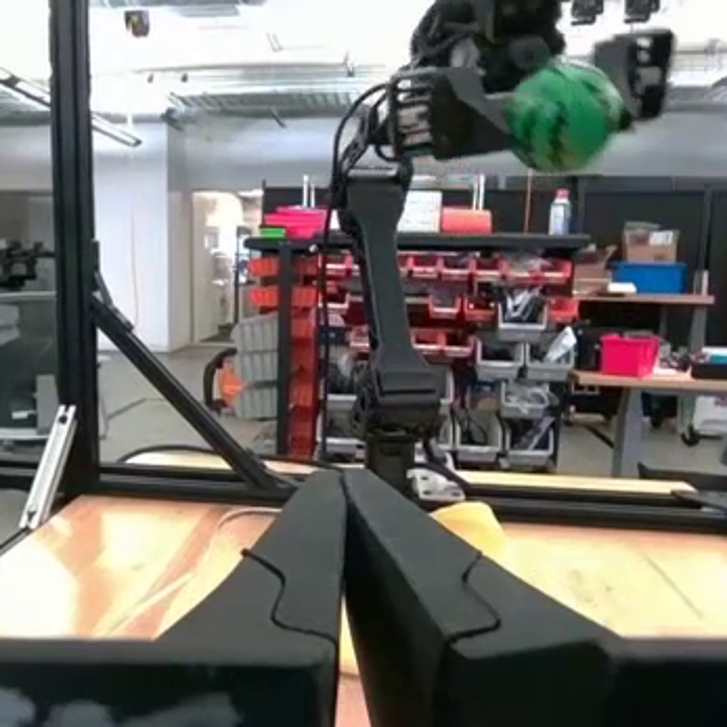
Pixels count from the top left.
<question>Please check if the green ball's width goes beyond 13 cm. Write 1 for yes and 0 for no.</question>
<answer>0</answer>
